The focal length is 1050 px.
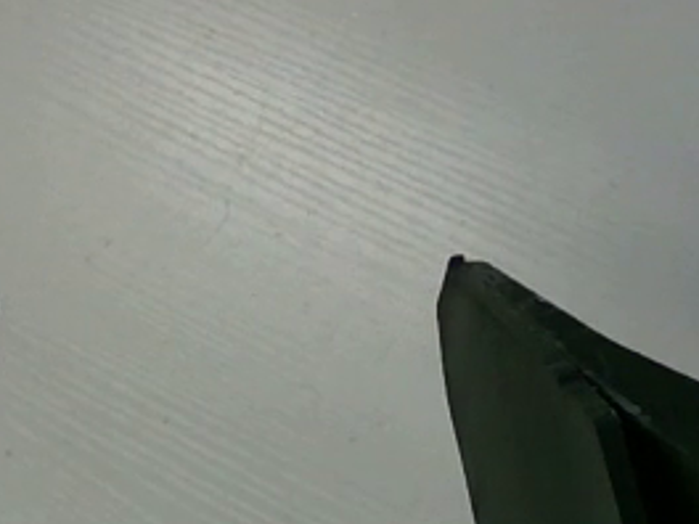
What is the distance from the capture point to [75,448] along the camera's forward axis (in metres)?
0.328

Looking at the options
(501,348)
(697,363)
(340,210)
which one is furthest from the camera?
(340,210)

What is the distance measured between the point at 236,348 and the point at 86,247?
2.49 inches

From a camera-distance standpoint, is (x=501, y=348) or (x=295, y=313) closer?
(x=501, y=348)

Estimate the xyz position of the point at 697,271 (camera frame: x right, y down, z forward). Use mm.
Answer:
(98, 2, 316)

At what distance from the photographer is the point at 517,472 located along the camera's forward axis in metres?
0.117

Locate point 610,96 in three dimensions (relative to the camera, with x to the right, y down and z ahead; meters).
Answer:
(0.080, -0.052, 0.331)

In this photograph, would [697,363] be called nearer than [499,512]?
No

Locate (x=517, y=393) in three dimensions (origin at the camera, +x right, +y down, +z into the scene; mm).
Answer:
(17, 13, 115)

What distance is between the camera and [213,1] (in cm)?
36.0

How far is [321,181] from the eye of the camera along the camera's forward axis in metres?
0.338

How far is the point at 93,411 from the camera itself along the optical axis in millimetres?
330

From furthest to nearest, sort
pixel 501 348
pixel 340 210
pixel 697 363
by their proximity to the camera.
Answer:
pixel 340 210, pixel 697 363, pixel 501 348

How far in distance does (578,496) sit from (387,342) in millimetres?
226

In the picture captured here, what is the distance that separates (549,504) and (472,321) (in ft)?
0.107

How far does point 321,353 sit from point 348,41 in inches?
4.11

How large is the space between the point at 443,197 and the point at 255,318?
2.74 inches

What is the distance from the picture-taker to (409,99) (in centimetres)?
34.0

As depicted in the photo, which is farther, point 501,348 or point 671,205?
point 671,205

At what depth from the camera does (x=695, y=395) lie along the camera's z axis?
0.098 m

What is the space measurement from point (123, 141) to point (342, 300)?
95mm

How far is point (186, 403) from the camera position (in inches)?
12.86

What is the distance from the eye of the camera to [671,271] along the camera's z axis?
317 millimetres
